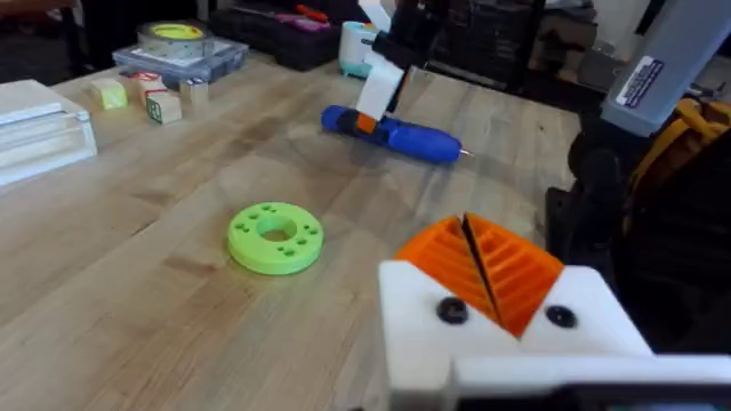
Say the depth of the screwdriver near <425, 143>. [centimetres]
57.1
narrower than 3.6 cm, the green disc near <275, 232>? Answer yes or no.
no
Distance of the green disc near <275, 232> from the lens? [centimetres]
41.4
How distant is the green disc near <275, 232> from the screwdriver near <425, 143>? [centimetres]
26.0
